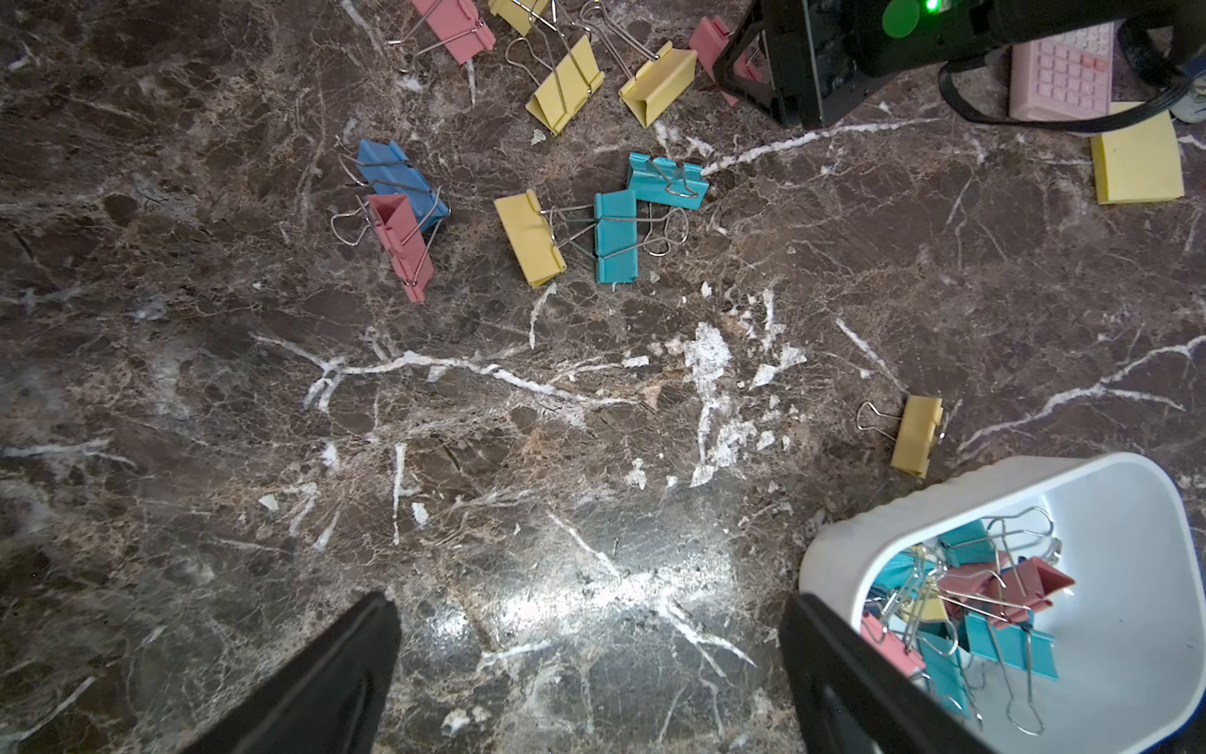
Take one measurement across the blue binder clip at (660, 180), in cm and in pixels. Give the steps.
True size: about 5.2 cm
Edges: (628, 174), (707, 189)
Apparent size = sqrt((707 - 628)^2 + (189 - 174)^2) = 80 px
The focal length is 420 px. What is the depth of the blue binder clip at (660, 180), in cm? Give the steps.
Distance from the camera = focal length * true size / apparent size = 420 * 5.2 / 80 = 27.3 cm
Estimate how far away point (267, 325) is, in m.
0.24
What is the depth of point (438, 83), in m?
0.27
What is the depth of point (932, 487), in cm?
29.7
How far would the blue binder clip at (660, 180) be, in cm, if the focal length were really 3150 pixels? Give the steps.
Distance from the camera = focal length * true size / apparent size = 3150 * 5.2 / 80 = 204.8 cm
